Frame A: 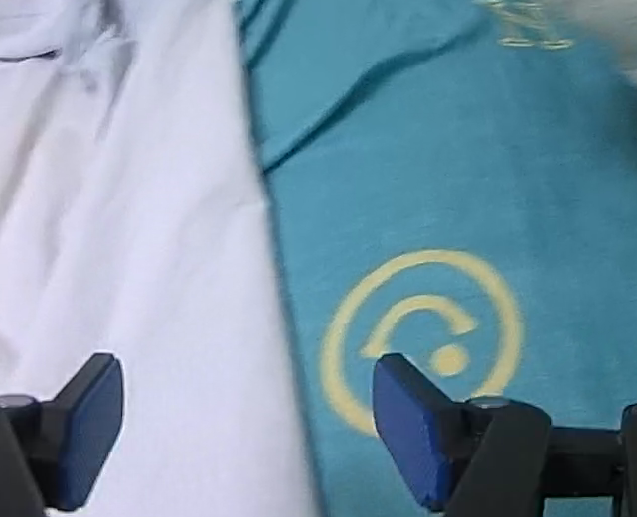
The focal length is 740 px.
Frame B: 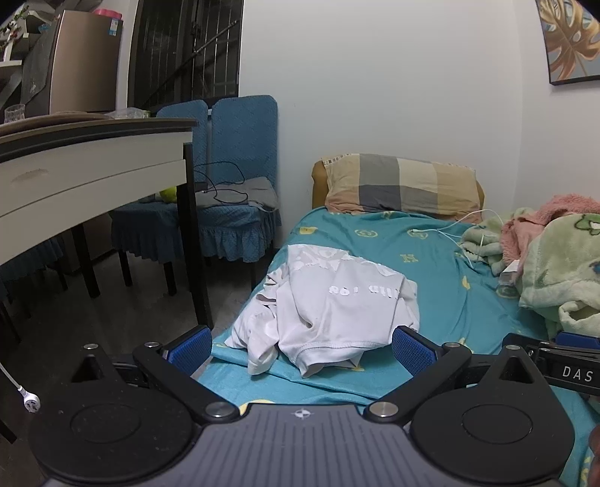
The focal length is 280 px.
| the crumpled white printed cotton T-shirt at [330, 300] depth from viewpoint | 39.3 centimeters |
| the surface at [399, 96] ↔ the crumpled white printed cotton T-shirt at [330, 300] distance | 120.7 centimeters |
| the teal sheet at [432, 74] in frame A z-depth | 35.9 centimeters |
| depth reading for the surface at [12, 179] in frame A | 37.9 centimeters |
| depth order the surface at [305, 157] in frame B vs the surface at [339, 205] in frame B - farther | the surface at [305, 157] in frame B |
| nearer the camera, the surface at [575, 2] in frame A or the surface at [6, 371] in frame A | the surface at [575, 2] in frame A |
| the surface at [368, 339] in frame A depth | 27.5 centimeters |
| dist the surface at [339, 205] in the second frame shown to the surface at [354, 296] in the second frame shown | 73.6 centimeters |
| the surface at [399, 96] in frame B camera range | 112.8 centimeters |
